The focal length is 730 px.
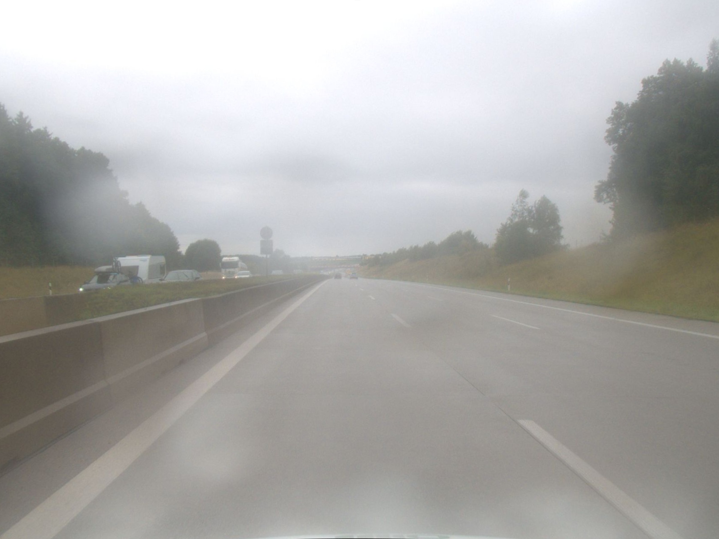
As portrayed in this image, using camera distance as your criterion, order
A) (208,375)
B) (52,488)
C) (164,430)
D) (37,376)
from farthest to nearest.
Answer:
(208,375), (164,430), (37,376), (52,488)

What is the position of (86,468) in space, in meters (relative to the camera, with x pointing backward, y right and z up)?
(-5.62, -2.12, -1.47)

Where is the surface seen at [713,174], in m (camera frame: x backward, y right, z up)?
(-58.27, 28.37, 7.29)

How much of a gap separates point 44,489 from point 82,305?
1089 centimetres

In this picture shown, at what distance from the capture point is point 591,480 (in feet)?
18.5

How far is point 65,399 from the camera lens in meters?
6.55

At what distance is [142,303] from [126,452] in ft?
33.0

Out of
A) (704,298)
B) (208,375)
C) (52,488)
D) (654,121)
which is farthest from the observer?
(654,121)

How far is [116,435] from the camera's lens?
668cm

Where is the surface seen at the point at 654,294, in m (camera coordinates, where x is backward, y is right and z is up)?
(-36.00, 14.62, -1.17)

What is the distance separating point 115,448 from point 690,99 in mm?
65778

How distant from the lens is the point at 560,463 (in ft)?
19.7

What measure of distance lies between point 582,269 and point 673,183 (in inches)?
579

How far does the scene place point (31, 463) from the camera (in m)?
5.54

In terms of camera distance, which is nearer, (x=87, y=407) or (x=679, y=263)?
(x=87, y=407)

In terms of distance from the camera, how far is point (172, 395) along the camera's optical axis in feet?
28.5

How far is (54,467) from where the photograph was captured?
5.57m

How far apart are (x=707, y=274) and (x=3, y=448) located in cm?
3440

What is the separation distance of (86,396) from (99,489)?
6.43 feet

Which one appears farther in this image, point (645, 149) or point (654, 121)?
point (654, 121)

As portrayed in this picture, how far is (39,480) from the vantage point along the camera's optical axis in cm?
524

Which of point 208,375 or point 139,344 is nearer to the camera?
point 139,344

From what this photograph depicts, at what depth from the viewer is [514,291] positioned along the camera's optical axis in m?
50.6
